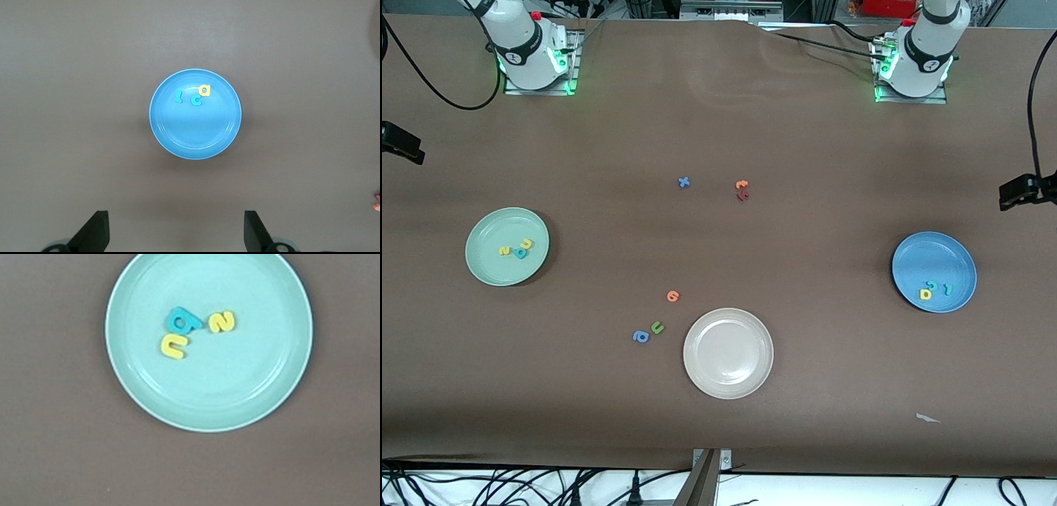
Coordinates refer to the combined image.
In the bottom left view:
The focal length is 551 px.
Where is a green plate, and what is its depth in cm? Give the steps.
Pixel: (207, 396)
Edges: (105, 329), (312, 329)
Apparent size = 312 - 105 = 207 px
Actual size ≈ 19.9 cm
Depth = focal length * actual size / apparent size = 551 * 19.9 / 207 = 53.0 cm
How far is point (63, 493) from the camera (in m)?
0.597
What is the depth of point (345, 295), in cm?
54.1
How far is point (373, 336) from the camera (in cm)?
55.1
